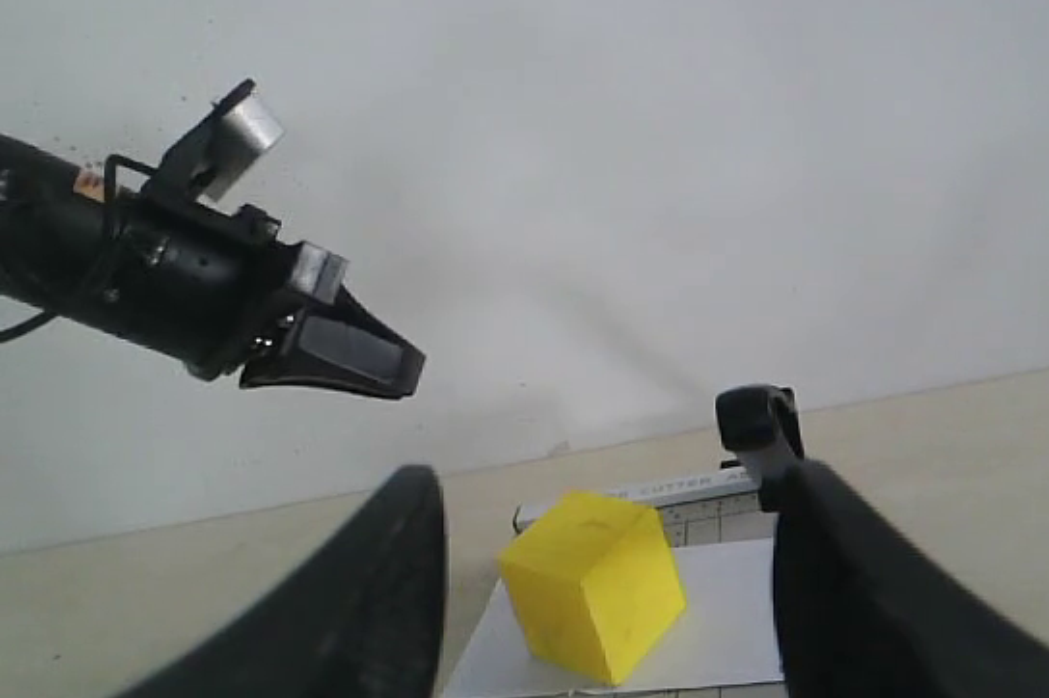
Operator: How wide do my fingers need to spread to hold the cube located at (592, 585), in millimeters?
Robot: 84 mm
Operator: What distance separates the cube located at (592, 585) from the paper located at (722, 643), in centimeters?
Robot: 7.6 cm
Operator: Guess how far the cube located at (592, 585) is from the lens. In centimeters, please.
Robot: 44.4 cm
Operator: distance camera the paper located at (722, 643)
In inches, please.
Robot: 18.4 in
